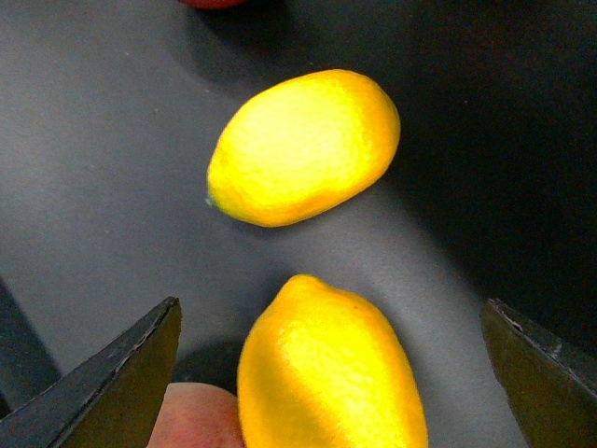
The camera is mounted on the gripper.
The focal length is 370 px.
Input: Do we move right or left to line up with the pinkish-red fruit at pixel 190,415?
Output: Left
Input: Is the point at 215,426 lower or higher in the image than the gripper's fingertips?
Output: Lower
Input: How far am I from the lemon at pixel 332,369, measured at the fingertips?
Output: ~26 mm
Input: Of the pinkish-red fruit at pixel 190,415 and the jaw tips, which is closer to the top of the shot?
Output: The jaw tips
